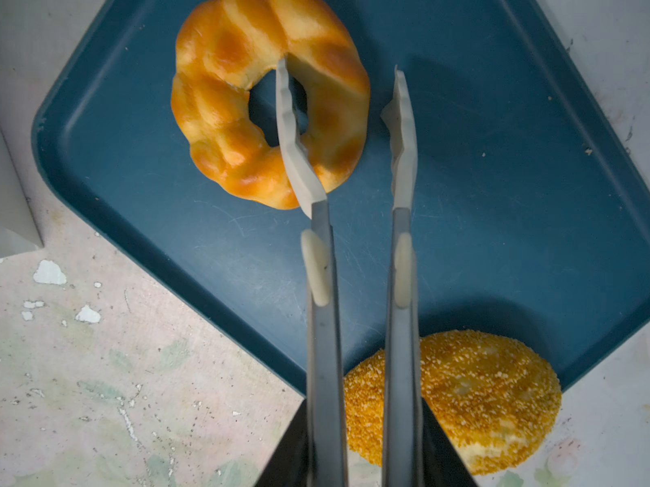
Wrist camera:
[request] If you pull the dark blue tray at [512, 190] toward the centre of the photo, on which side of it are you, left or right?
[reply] Left.
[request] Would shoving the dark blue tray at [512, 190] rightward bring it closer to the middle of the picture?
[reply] No.
